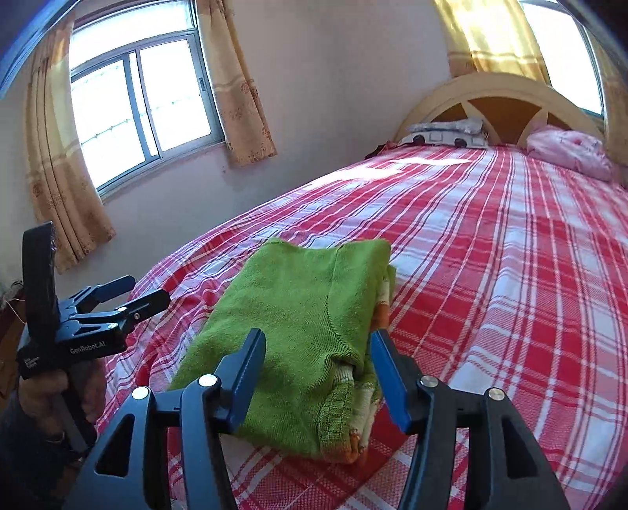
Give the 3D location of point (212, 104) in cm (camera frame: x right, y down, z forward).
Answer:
(-69.7, -111.1, 123.3)

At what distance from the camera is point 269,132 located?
135.4cm

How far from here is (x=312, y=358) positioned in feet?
0.557

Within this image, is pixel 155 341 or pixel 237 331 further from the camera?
pixel 155 341

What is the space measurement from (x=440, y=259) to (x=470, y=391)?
0.214 metres

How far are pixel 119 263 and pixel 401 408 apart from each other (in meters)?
1.531

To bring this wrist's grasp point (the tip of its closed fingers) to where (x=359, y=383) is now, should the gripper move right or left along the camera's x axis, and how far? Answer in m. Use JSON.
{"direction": "right", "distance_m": 0.030}

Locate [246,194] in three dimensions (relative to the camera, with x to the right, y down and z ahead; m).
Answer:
(-0.468, -0.509, 1.536)

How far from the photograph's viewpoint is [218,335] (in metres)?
0.211

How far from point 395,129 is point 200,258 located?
188.8 centimetres

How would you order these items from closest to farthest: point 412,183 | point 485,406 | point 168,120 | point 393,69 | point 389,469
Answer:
1. point 485,406
2. point 389,469
3. point 412,183
4. point 168,120
5. point 393,69

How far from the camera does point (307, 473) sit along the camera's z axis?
0.447 ft

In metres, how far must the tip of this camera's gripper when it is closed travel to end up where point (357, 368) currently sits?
0.056

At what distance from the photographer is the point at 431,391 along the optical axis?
0.217 ft

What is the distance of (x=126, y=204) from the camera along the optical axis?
103.1 centimetres

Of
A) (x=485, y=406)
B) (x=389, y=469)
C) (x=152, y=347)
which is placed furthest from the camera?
(x=152, y=347)

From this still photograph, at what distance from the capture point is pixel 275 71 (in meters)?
1.326

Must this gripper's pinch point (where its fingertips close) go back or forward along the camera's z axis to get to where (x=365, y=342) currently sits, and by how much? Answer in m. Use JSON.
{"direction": "forward", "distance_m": 0.054}

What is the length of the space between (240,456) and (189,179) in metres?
1.501

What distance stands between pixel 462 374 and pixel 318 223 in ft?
1.402

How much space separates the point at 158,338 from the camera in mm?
326

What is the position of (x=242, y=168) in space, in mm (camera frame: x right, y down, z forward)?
(-488, -678, 1462)

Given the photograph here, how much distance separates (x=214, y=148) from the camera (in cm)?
131.0

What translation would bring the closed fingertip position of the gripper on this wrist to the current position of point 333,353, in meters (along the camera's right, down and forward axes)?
(0.012, 0.025, 0.039)

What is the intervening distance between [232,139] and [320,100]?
919 mm

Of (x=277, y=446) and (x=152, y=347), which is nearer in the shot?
(x=277, y=446)

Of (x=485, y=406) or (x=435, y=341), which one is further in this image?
(x=435, y=341)
